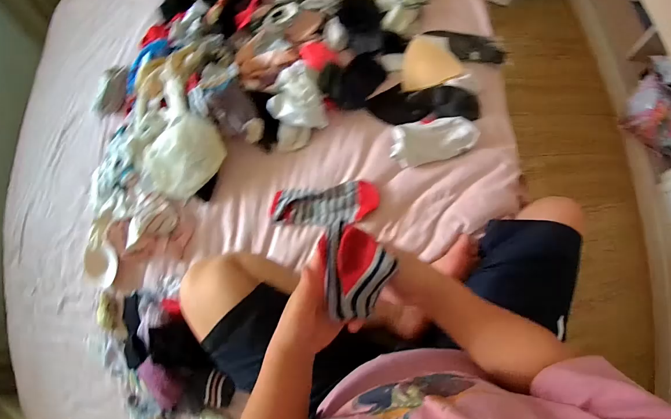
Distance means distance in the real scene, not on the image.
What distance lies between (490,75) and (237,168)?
21.83 inches

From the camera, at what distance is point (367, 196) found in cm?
61.8

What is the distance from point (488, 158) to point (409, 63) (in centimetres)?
24.1

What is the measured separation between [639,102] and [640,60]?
0.976 ft

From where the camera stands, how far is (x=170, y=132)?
0.626m

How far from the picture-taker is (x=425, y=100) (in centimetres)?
63.2

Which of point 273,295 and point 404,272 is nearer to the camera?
point 404,272

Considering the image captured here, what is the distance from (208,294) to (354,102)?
425 millimetres

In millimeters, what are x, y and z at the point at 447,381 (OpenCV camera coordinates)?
(102, 171, 309)

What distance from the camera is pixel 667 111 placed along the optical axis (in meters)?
0.651

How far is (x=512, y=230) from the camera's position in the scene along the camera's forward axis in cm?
56.7

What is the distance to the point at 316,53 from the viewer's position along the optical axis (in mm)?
641

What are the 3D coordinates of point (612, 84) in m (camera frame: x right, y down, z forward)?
(0.917, -0.427, 0.876)

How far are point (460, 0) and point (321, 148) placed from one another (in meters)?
0.471

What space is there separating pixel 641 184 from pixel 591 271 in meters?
0.320

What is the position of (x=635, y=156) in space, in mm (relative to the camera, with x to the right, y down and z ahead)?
(915, -158, 801)

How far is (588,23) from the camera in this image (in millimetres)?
954

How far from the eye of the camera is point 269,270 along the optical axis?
0.523 meters

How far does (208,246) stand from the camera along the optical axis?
0.667m
